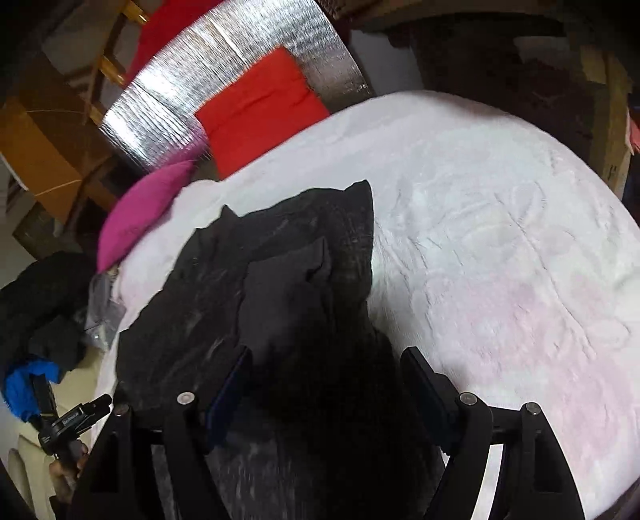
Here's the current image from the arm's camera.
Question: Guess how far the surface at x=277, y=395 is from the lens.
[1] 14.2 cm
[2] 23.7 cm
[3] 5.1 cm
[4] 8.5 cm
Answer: [1] 14.2 cm

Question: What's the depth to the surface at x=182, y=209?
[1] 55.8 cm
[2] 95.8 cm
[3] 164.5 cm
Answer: [1] 55.8 cm

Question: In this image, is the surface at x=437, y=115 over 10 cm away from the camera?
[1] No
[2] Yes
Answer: [2] Yes

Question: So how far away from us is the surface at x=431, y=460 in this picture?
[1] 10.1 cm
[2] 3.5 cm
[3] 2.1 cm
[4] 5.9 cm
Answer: [1] 10.1 cm

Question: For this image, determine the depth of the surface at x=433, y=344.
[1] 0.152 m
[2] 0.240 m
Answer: [1] 0.152 m

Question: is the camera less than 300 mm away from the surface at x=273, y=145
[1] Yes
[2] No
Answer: [2] No

